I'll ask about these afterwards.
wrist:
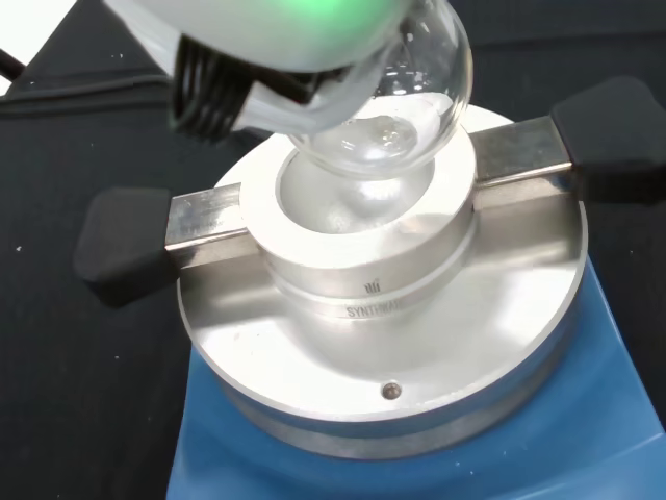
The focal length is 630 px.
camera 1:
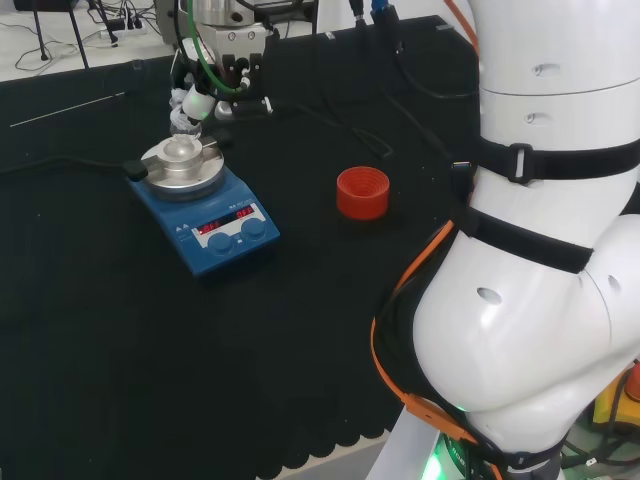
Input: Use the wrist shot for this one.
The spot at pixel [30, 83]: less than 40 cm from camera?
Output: no
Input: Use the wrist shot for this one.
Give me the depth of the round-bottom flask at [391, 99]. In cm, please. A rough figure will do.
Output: 16 cm
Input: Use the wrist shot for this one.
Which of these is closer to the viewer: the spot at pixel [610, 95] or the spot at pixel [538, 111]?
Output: the spot at pixel [610, 95]
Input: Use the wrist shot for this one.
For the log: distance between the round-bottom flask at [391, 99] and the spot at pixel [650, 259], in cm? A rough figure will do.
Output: 20 cm
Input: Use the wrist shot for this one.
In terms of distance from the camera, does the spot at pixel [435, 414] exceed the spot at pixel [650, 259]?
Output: no
